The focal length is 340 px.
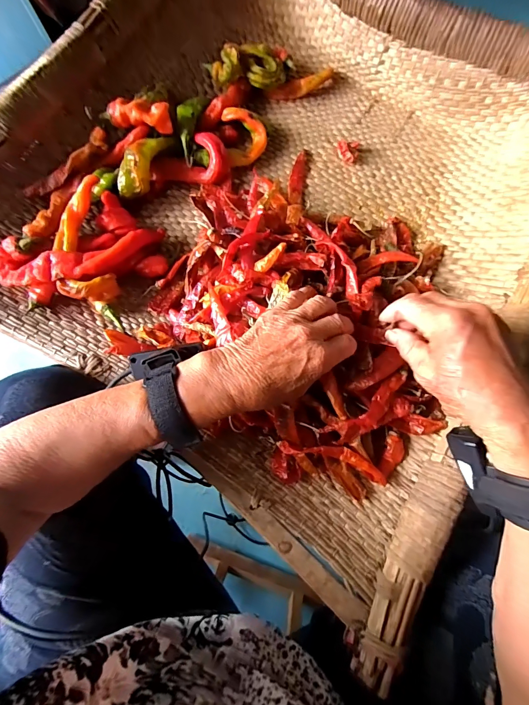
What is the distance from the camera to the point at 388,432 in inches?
13.55

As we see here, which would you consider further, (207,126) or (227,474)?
(207,126)

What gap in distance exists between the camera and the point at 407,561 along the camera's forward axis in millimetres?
297

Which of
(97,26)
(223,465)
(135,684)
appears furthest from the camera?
(97,26)

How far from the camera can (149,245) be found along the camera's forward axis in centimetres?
39.5

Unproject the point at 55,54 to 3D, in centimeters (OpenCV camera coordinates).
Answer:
(-22.3, -31.8, 35.8)

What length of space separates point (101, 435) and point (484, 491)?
277 millimetres

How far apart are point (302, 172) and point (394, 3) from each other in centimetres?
20.7

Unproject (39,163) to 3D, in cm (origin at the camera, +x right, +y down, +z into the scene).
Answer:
(-26.1, -21.9, 38.9)

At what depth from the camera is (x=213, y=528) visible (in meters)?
0.67

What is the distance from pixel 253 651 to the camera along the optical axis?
0.29 m

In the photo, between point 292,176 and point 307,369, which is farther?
point 292,176

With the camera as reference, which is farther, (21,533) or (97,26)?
(97,26)

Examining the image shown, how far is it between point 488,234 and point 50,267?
49.2 centimetres

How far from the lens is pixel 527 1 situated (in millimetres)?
1284

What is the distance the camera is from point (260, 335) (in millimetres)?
277

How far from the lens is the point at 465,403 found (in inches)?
9.26

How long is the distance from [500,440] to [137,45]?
56.1cm

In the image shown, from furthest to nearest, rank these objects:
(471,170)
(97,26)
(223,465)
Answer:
(471,170), (97,26), (223,465)

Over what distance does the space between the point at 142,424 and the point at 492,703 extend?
0.34 metres

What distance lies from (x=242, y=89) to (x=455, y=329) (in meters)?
0.44

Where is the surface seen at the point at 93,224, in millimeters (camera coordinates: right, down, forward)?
(-213, -159, 416)

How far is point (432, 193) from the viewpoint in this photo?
1.478 ft
